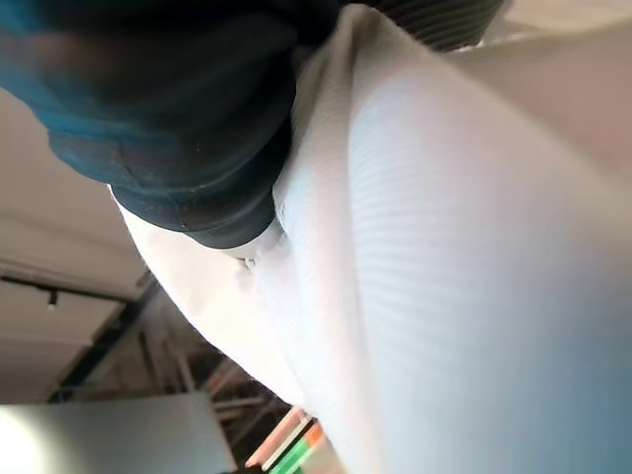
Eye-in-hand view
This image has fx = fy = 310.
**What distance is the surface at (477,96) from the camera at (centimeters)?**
roughly 6.1 centimeters

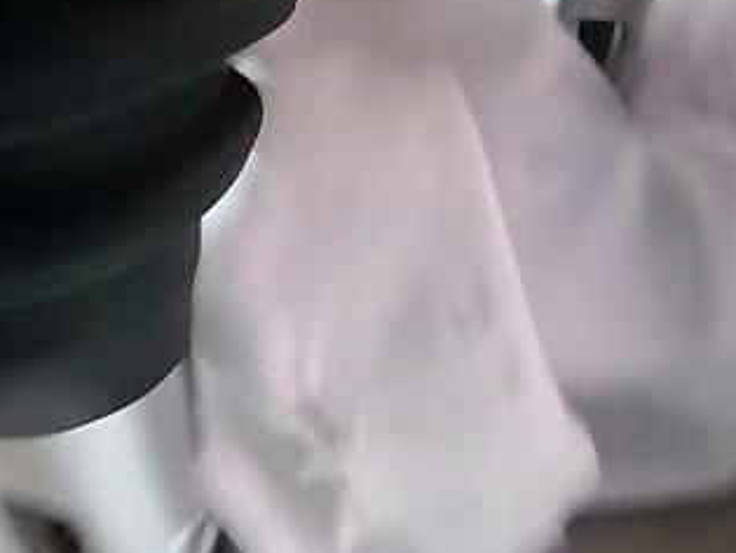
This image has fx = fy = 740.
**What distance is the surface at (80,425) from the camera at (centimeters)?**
roughly 7.2 centimeters

